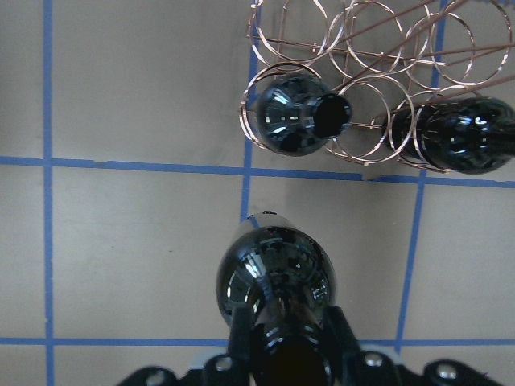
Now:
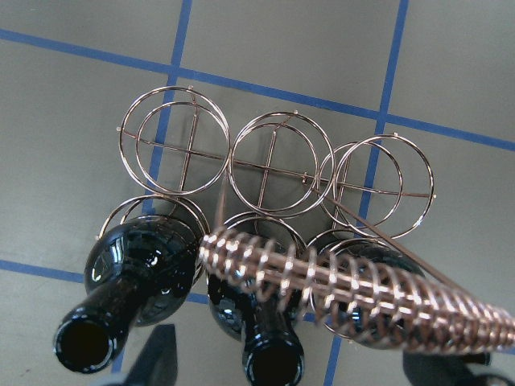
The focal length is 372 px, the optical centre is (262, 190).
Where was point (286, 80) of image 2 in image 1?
out of view
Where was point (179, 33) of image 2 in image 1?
out of view
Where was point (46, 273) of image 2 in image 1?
[173, 167]
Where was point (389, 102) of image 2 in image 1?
out of view
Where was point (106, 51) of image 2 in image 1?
out of view
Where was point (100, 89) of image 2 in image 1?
out of view
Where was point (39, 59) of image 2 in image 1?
out of view
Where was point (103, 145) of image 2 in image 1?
[206, 47]
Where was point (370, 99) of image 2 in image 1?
out of view
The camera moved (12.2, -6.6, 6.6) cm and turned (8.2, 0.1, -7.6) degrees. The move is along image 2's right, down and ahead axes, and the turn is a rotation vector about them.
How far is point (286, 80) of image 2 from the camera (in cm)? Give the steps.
In image 1: out of view, so can't triangulate
Depth ≈ 41.5 cm
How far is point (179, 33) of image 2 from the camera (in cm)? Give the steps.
In image 1: out of view, so can't triangulate
Depth ≈ 40.3 cm
